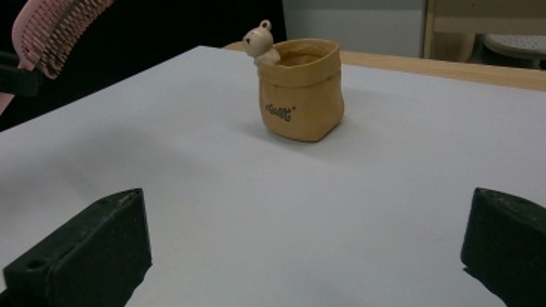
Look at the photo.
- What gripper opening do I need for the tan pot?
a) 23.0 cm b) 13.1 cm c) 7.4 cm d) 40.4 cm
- c
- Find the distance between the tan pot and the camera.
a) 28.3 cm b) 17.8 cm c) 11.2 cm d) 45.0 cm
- a
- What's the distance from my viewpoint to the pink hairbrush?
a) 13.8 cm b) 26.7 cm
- b
